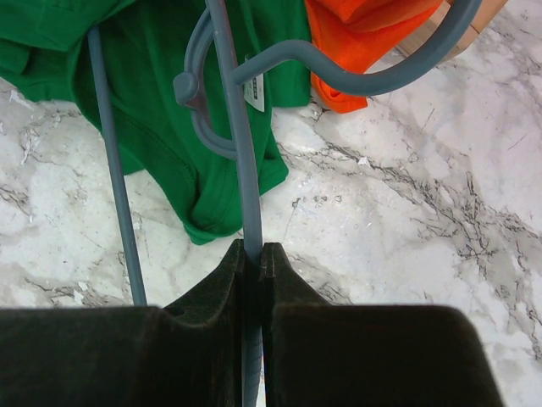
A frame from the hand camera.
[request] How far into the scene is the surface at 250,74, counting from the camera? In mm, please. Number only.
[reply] 125
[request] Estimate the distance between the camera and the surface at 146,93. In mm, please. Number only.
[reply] 229
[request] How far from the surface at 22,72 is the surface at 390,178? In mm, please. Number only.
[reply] 285
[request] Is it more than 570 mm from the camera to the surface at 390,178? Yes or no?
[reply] no
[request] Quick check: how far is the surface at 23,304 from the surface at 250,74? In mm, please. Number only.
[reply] 279
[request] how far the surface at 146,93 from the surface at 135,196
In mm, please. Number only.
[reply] 83
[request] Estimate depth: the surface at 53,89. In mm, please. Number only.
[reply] 237
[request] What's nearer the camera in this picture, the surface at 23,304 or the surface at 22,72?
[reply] surface at 22,72
